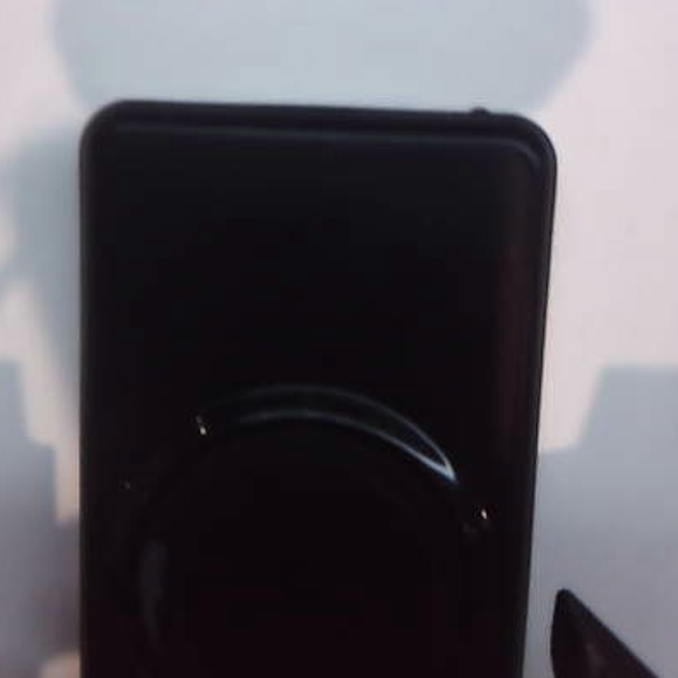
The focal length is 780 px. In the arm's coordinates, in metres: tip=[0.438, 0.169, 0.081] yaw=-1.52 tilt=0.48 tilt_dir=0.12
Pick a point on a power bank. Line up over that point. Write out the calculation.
Power bank: pixel (319, 401)
Where the gripper would land: (265, 534)
Gap right in the picture: about 0.008 m
Gap up in the picture: about 0.020 m
Picture right, in the arm's axes = (cos(yaw), sin(yaw)) = (cos(-1.52), sin(-1.52)) = (0.051, -0.999)
Picture up, in the arm's axes = (-sin(yaw), cos(yaw)) = (0.999, 0.051)
Move = gap right * picture right + gap up * picture up = 0.008 * (0.051, -0.999) + 0.020 * (0.999, 0.051) = (0.020, -0.007) m
Goal = tip + move = (0.438, 0.169) + (0.020, -0.007) = (0.458, 0.162) m
Distance to move = sqrt(0.020^2 + (-0.007)^2) = 0.021 m
Lined up to begin with (within 0.02 m)? 0.021 >= 0.02, so no
